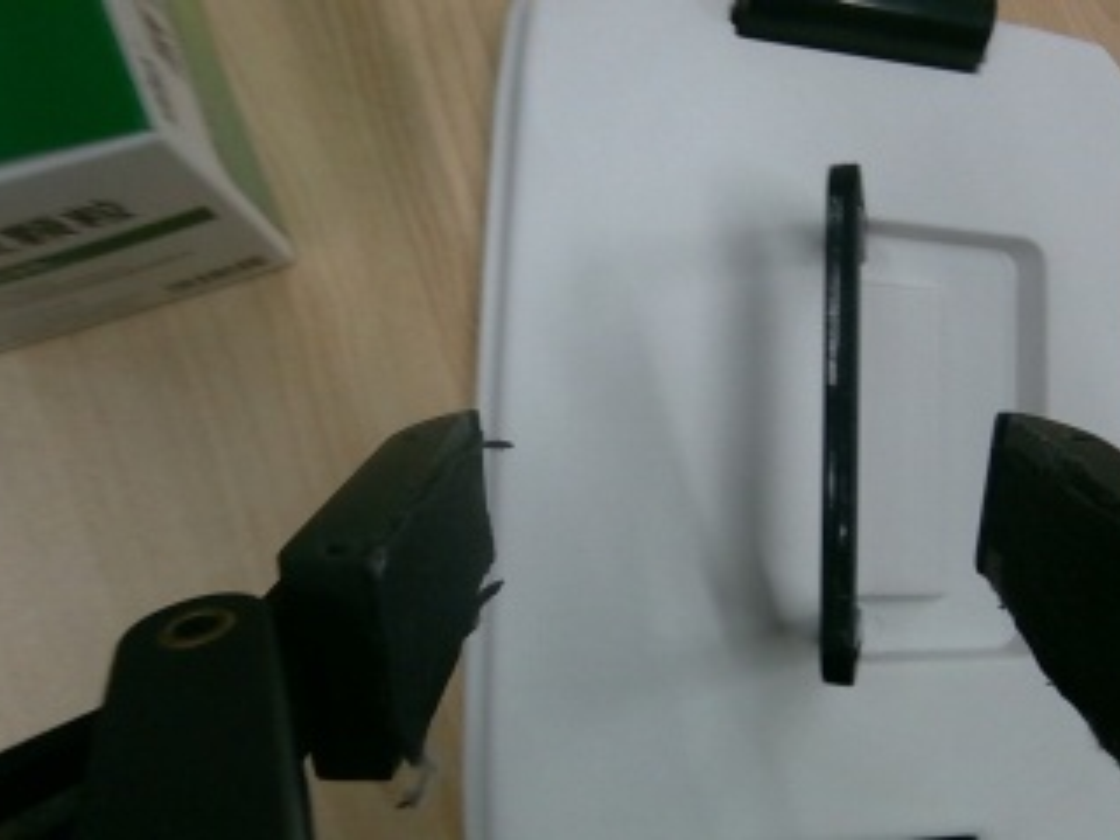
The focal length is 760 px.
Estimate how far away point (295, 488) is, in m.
0.186
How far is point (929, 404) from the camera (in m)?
0.197
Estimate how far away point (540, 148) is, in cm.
17.6
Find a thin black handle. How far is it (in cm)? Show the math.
Location: (841, 421)
Edge pixels: (839, 684), (843, 166)
Span in the image = √((843 - 839)² + (684 - 166)²) = 518 px
Real span ≈ 10.3 cm
Distance from the camera = focal length × real span / span in the image = 760 × 10.3 / 518 = 15.1 cm
